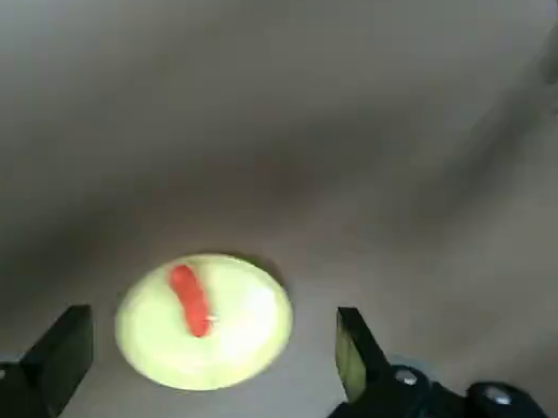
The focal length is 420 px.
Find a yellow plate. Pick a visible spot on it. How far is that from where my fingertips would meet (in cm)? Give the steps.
Where the fingertips would meet: at (216, 313), depth ≈ 15.6 cm
Yellow plate: at (232, 339), depth ≈ 47.6 cm
Forward = object depth − fingertip depth = 47.6 − 15.6 = 32.0 cm
Right of the fingertips ≈ 0.1 cm
Down from the fingertips ≈ 13.4 cm
Straight-line distance = √(forward² + right² + down²) = √(32.0² + 0.1² + 13.4²) = 34.7 cm
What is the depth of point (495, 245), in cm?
47.5
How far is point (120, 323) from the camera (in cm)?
44.7
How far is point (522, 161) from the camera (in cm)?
43.5
